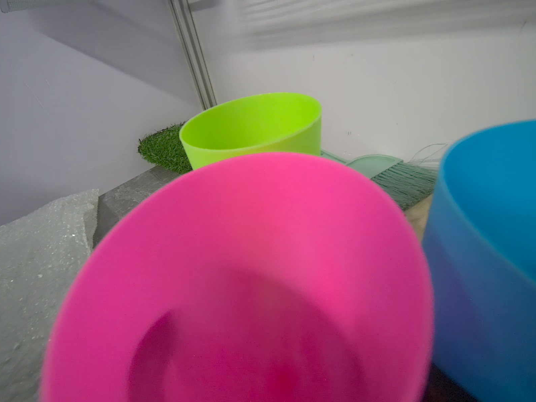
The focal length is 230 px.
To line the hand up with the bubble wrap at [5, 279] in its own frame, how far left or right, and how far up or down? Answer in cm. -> Left by 34.1 cm, down by 13.9 cm
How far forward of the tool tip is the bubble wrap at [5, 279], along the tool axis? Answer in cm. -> 15.5 cm
